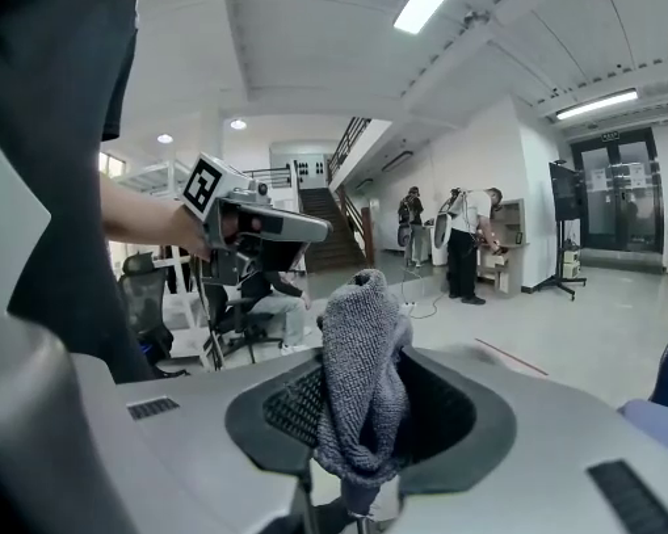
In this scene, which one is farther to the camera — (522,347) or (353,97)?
(353,97)

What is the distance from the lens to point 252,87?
187.9cm

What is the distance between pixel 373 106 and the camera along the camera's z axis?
2.179 meters

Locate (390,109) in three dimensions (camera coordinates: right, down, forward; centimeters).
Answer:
(70.9, -219.9, 221.6)

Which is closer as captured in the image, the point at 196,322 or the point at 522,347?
the point at 522,347

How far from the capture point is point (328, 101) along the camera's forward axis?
2087 mm

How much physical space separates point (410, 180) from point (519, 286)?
346.7cm

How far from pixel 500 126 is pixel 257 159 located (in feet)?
28.305

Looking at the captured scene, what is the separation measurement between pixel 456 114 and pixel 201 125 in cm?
372.6

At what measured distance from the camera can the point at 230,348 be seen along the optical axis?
200.8 centimetres

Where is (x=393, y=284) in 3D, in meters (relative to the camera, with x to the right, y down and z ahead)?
(0.866, 0.263, 2.859)

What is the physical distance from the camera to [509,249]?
1983mm

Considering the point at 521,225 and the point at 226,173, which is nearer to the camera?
the point at 226,173

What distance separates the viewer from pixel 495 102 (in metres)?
1.789

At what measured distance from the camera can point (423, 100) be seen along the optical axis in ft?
6.366

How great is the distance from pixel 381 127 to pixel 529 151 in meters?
2.381

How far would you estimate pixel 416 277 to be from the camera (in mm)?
3018
